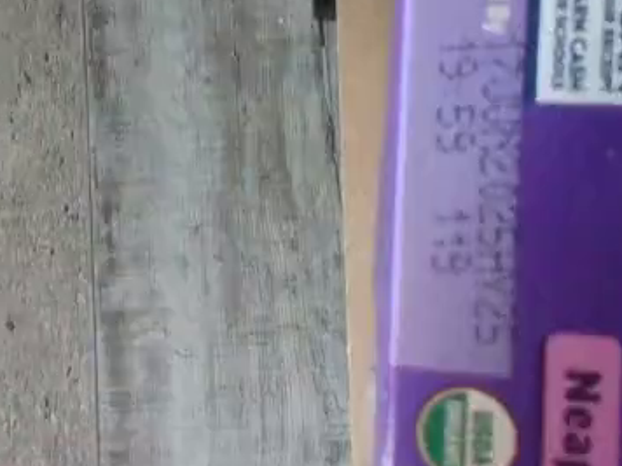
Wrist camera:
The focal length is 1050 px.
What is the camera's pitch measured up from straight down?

Approximately 2 degrees.

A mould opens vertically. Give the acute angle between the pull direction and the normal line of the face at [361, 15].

Approximately 12 degrees.

